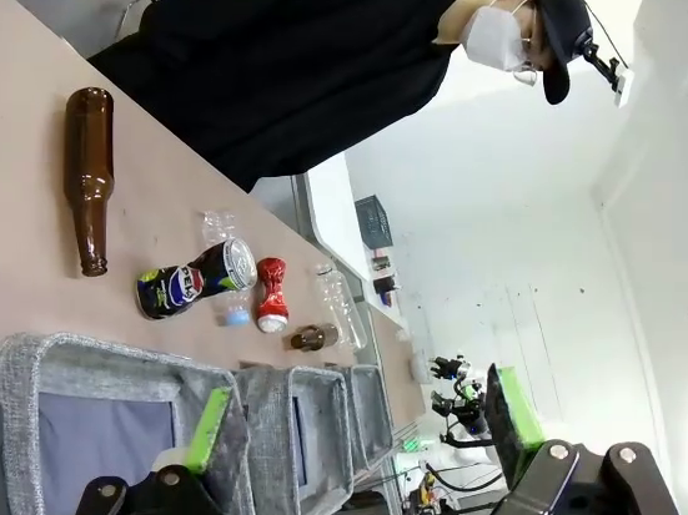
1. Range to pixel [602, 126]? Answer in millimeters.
2476 millimeters
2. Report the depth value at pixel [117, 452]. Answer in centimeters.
36.3 centimeters
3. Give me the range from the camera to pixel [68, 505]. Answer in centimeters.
28.3 centimeters
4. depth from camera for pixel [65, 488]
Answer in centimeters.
28.8 centimeters
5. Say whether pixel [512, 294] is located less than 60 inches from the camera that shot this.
Nope
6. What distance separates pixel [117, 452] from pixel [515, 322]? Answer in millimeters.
3477 millimeters
